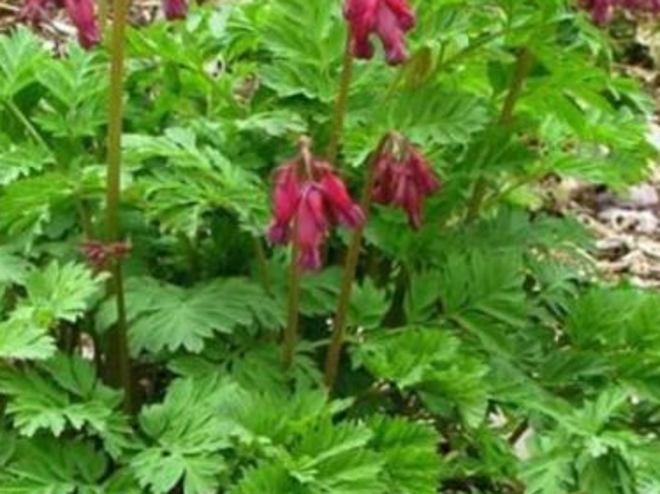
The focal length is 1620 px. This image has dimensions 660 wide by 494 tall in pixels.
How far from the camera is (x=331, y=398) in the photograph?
2472mm

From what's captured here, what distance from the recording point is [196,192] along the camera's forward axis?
2.29m

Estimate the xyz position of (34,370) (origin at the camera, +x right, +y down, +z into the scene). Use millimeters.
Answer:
(-426, 178, 2310)

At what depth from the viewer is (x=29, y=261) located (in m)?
2.48

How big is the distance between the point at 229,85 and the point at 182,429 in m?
0.68

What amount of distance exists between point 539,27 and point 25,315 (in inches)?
33.1

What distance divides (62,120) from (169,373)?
43cm

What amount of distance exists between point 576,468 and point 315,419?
0.37 metres

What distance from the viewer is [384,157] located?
7.11 feet

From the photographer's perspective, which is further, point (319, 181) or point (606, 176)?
point (606, 176)

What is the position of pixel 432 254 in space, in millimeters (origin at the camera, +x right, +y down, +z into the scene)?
(157, 11, 2499)

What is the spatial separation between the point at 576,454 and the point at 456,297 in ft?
1.04

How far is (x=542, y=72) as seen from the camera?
259cm

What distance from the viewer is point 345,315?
2.36 metres

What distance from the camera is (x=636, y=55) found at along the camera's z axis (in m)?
5.68

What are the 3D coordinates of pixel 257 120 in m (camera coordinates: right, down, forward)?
(-0.11, -0.19, 2.39)

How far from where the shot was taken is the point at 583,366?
2.43 meters

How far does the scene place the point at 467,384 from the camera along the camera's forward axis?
2232 mm

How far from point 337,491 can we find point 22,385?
45 centimetres
